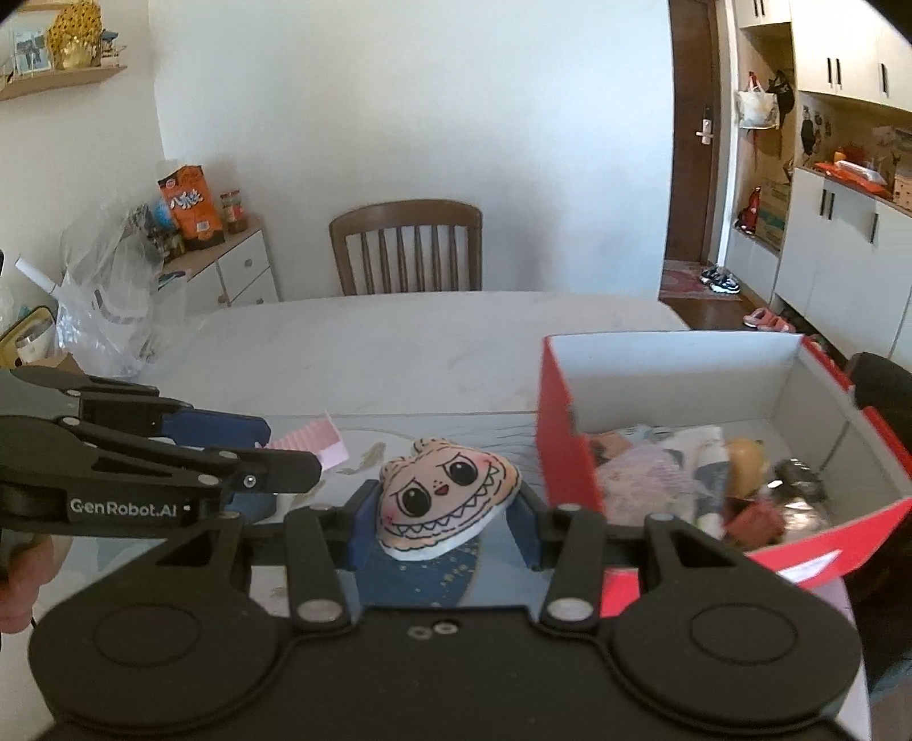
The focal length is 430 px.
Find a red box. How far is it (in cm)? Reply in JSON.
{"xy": [768, 387], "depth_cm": 34.5}
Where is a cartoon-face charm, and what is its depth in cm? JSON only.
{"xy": [442, 495], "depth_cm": 12.6}
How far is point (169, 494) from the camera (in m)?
0.10
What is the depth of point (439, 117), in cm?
101.8
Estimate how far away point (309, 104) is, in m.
0.99
